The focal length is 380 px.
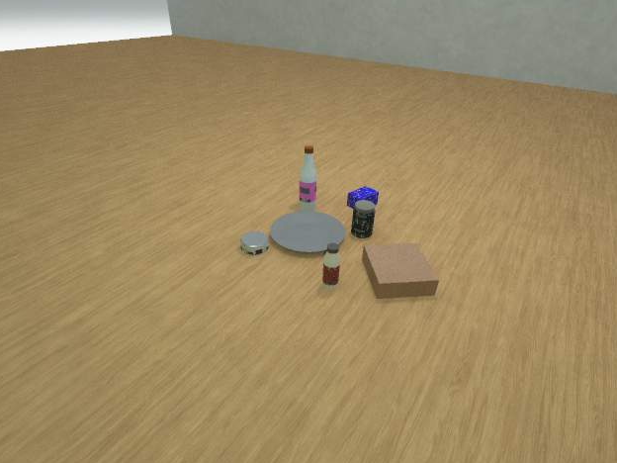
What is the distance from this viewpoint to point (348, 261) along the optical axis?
1.119 metres

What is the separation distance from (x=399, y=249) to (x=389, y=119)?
1468 mm

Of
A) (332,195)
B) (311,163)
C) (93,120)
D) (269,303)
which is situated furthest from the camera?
(93,120)

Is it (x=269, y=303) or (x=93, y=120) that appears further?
(x=93, y=120)

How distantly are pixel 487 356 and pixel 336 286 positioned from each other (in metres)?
0.391

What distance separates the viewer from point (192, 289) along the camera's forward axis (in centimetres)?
100.2

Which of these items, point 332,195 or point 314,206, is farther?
point 332,195

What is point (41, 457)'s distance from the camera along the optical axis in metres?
0.646

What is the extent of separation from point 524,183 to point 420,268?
35.77 inches

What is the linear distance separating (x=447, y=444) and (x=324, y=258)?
47.8 cm

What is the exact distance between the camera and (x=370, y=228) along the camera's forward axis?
1.202 meters

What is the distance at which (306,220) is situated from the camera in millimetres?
1294

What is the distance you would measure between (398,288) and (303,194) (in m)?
0.507

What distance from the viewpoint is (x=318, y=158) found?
1.769m

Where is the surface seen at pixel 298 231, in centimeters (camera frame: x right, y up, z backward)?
(-3.4, 0.2, -124.3)

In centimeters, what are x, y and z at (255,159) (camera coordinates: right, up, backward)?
(-24.3, 32.9, -173.8)

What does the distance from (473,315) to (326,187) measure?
770 millimetres

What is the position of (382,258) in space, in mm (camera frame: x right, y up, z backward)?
(204, -75, -1047)

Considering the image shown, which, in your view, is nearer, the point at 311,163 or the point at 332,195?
the point at 311,163

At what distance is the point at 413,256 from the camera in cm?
105.9

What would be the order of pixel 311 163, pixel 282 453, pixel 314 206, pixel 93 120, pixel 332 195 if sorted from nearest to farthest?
pixel 282 453 < pixel 311 163 < pixel 314 206 < pixel 332 195 < pixel 93 120

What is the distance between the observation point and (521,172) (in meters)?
1.702

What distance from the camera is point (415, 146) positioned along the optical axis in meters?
1.938
